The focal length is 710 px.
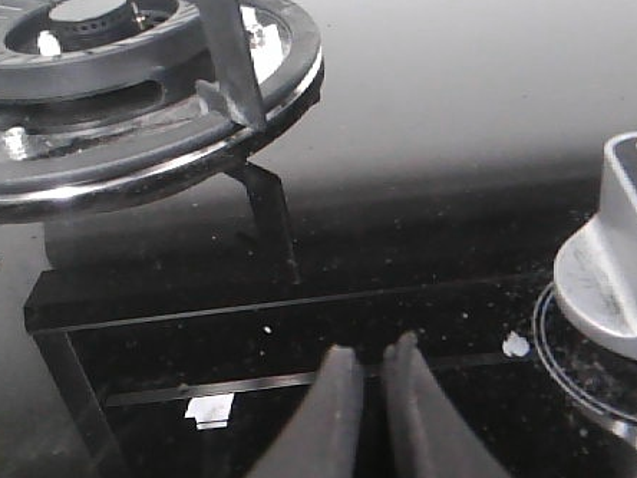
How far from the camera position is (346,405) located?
0.307ft

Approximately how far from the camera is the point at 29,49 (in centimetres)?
31.9

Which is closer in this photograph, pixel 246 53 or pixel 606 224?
pixel 606 224

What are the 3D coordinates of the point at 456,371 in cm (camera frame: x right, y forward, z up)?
(3.2, 16.4, -3.1)

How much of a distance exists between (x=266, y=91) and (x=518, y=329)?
0.153 metres

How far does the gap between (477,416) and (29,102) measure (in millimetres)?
211

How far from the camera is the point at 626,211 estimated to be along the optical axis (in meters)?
0.144

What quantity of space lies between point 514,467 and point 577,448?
0.044 feet

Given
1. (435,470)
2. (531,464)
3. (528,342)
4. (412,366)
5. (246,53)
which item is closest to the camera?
(435,470)

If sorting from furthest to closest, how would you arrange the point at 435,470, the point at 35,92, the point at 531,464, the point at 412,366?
the point at 35,92
the point at 531,464
the point at 412,366
the point at 435,470

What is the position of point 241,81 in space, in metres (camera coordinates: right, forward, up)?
(-0.026, 0.242, 0.054)

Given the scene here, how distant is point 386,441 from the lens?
0.342 ft

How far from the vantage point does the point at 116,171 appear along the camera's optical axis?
250 millimetres

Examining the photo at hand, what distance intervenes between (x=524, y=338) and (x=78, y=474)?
105 millimetres

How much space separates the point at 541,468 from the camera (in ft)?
0.462

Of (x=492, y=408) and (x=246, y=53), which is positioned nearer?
(x=492, y=408)

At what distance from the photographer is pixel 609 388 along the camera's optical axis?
153 millimetres

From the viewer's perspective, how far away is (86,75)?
26.9 cm

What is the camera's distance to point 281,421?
0.163m

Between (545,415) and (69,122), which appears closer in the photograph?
(545,415)

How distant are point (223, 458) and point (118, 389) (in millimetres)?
39

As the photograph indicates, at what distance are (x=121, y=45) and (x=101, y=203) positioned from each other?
0.215 feet

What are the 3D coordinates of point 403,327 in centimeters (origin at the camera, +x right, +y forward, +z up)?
(2.2, 17.9, -2.2)
